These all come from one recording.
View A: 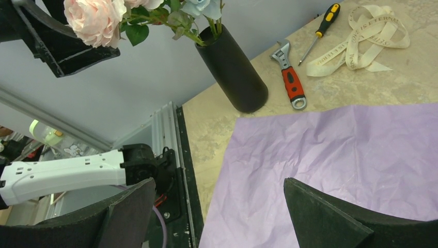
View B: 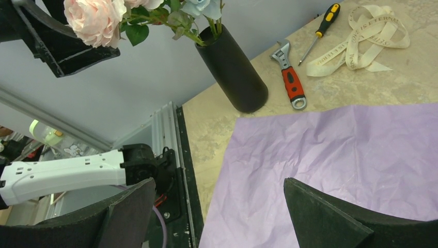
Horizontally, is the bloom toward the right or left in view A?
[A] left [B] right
[A] left
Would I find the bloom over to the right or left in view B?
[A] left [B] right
[A] left
